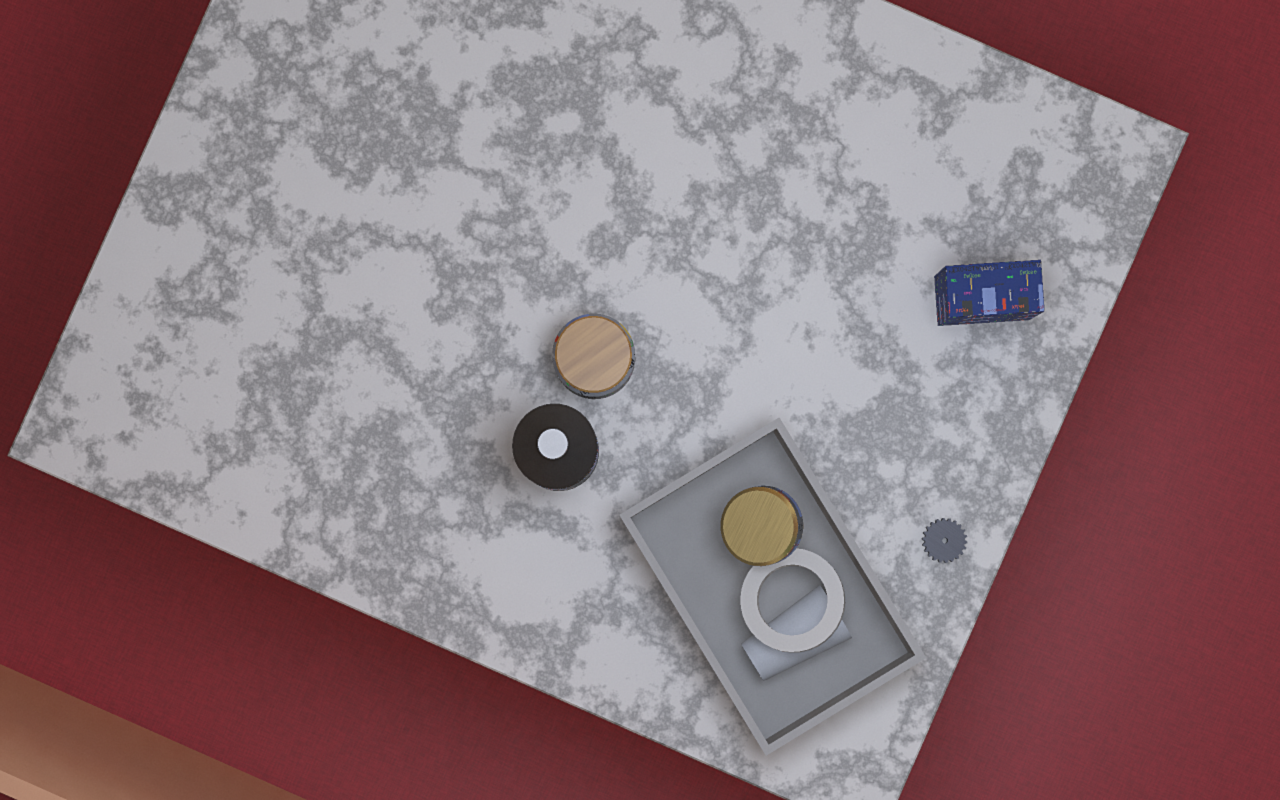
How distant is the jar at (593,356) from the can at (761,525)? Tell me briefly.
Around 26 cm.
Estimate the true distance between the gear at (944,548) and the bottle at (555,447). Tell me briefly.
Around 52 cm.
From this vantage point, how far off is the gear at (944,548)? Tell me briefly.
Somewhere near 432 cm.
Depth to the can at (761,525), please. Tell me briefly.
About 422 cm.
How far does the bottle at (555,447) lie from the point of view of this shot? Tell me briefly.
Estimated at 403 cm.
